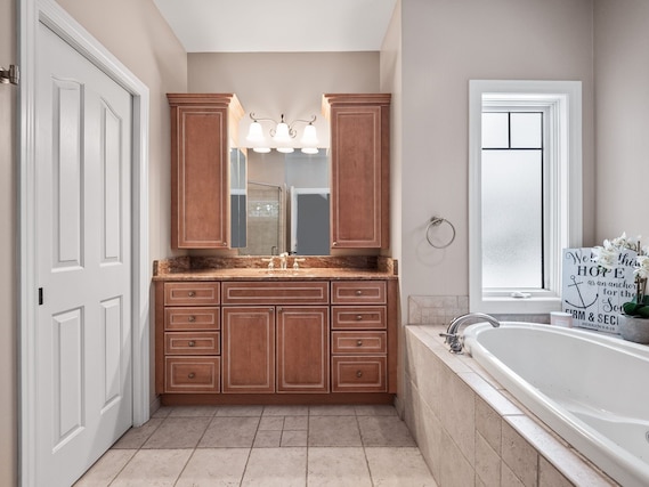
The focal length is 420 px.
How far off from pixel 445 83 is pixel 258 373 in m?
2.14

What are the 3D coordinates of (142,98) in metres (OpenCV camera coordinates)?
(-1.08, -0.86, 2.47)

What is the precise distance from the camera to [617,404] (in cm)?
179

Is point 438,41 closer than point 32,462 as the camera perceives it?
No

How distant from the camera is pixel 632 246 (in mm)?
2113

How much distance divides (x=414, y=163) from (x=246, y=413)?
187cm

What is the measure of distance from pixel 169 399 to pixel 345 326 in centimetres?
126

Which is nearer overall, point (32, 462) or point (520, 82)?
point (32, 462)

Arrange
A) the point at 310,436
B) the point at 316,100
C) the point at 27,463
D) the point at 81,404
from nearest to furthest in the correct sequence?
1. the point at 27,463
2. the point at 81,404
3. the point at 310,436
4. the point at 316,100

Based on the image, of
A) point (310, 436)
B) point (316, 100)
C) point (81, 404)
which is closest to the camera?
point (81, 404)

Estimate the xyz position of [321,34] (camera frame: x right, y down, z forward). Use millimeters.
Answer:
(-25, -1520, 3035)

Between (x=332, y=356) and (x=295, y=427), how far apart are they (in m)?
0.48

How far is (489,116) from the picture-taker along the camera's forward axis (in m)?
2.69

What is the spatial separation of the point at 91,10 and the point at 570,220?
2801mm

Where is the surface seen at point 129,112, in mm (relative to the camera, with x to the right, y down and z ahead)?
(-1126, -757, 2405)

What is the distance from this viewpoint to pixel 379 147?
2917 millimetres

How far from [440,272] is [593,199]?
1030 mm

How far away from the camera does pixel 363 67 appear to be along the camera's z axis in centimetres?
331

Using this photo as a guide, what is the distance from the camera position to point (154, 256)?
267 centimetres

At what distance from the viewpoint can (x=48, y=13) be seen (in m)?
1.60

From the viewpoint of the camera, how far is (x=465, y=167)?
249cm

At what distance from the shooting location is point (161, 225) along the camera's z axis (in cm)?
278

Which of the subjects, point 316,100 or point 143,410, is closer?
point 143,410
